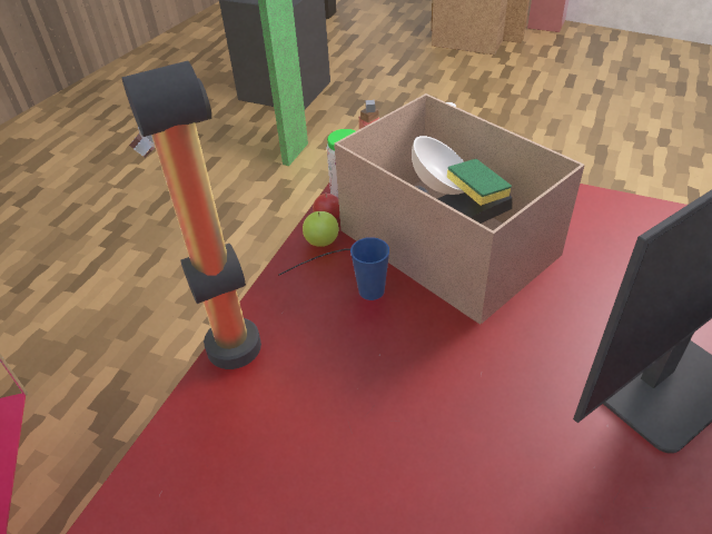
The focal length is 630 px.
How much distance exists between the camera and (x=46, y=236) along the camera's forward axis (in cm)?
263.8

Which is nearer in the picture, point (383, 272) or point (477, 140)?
point (383, 272)

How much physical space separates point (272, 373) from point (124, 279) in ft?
5.060

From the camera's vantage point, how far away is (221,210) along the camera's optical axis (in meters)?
2.711

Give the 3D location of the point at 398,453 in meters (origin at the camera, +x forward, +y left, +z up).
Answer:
(0.967, -0.066, -0.288)

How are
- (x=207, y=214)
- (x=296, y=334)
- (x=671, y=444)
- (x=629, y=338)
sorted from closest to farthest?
(x=629, y=338)
(x=207, y=214)
(x=671, y=444)
(x=296, y=334)

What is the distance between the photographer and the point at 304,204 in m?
2.719

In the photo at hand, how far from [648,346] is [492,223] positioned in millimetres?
568

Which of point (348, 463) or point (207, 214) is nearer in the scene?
point (207, 214)

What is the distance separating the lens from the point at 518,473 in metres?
0.935

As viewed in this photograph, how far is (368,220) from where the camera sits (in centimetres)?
125.0

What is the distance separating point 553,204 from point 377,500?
0.583 meters

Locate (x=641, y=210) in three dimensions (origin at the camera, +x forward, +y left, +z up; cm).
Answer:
(135.8, -61.8, 12.2)

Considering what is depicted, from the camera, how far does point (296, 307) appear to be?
1.197 metres

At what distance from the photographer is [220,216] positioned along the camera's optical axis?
268.4 centimetres

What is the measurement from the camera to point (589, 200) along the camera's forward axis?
139.0 cm

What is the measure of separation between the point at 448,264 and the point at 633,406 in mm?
378
